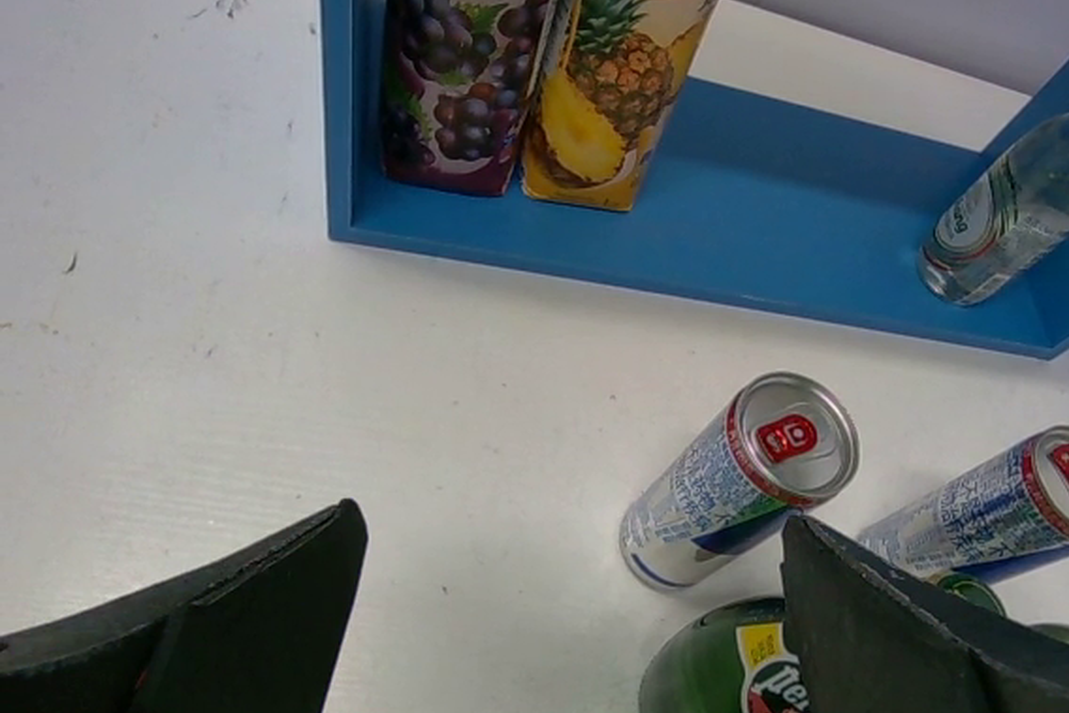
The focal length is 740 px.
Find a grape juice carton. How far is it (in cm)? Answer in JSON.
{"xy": [462, 42], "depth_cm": 33.3}
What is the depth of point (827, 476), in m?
0.27
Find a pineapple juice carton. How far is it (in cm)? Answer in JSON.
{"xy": [622, 40], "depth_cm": 34.6}
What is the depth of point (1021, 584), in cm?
44.3
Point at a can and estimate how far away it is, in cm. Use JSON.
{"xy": [776, 454], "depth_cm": 26.6}
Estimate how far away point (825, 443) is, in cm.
27.4
